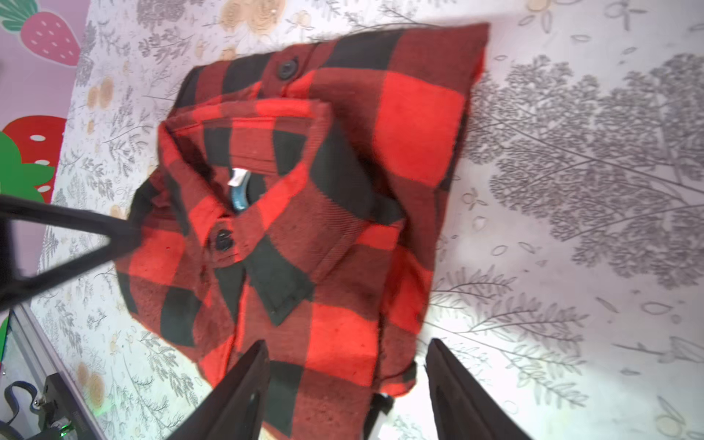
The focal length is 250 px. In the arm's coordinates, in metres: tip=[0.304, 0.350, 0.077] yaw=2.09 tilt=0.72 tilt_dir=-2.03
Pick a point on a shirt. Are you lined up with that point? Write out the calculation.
Shirt: pixel (306, 272)
Spot straight below the gripper: (372, 331)
Gap right in the picture ≈ -0.030 m
Gap up in the picture ≈ 0.026 m
Picture right, in the arm's axes = (cos(yaw), sin(yaw)) = (cos(2.09), sin(2.09)) = (-0.496, 0.868)
Picture up, in the arm's axes = (-sin(yaw), cos(yaw)) = (-0.868, -0.496)
Move = gap right × picture right + gap up × picture up = -0.030 × (-0.496, 0.868) + 0.026 × (-0.868, -0.496) = (-0.008, -0.039) m
New position = tip + move = (0.304, 0.350) + (-0.008, -0.039) = (0.296, 0.311) m
Length of the move = √((-0.008)² + (-0.039)²) = 0.040 m
Lined up (within 0.02 m)? 0.040 ≥ 0.02, so no
